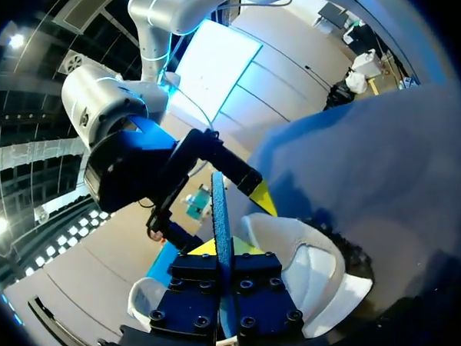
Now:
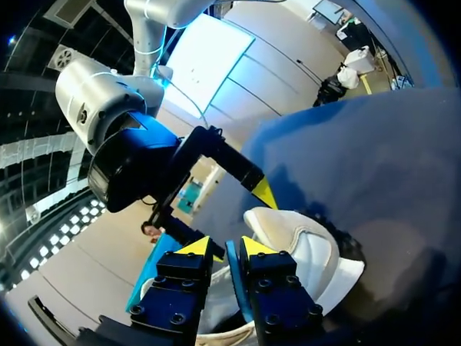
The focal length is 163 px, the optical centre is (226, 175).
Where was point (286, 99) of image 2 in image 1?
[294, 105]
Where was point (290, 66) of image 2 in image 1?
[299, 72]
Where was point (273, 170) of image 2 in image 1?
[279, 176]
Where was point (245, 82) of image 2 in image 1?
[254, 89]
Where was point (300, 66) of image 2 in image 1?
[309, 72]
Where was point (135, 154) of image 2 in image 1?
[128, 155]
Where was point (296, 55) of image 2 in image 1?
[304, 61]
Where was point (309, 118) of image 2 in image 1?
[315, 122]
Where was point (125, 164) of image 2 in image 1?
[117, 164]
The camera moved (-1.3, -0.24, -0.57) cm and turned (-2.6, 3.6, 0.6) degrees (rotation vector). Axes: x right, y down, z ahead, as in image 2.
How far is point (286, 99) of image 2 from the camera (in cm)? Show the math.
Match in image 1: (294, 105)
Lens distortion: too large to triangulate
Depth by eye ≈ 191.4 cm
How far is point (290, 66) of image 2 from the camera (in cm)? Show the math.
Match in image 1: (299, 72)
Lens distortion: too large to triangulate
Depth by eye ≈ 174.6 cm
